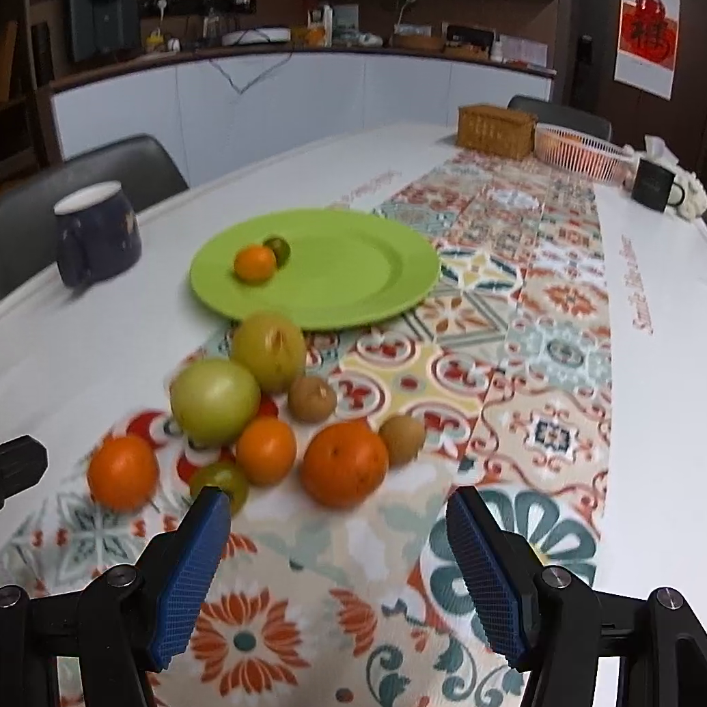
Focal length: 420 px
1. From the camera's view, which side of the dark blue mug at pixel (x=98, y=228) should you push, right or left, to slide it away from the black mug at pixel (x=652, y=188)?
right
2. A vertical partition drawn in the image halfway between the black mug at pixel (x=652, y=188) and the green fruit at pixel (x=212, y=397) splits the picture in two. Which part holds the green fruit at pixel (x=212, y=397): right or left?
left
3. With y measured upward from the image's bottom edge, which of the dark blue mug at pixel (x=98, y=228) or the orange fruit at pixel (x=121, y=475) comes first when sorting by y descending?
the dark blue mug
4. Which of the black mug at pixel (x=652, y=188) or the green fruit at pixel (x=212, y=397) sits with a smaller gap to the image's lower border?
the green fruit
5. Is the orange fruit at pixel (x=121, y=475) less likely than the dark blue mug at pixel (x=98, y=228) to fit entirely within the robot hand?
no
6. Viewing this image upside down (turned, not mirrored), which side of the dark blue mug at pixel (x=98, y=228) is the green fruit at pixel (x=212, y=397) on, left or right?
left
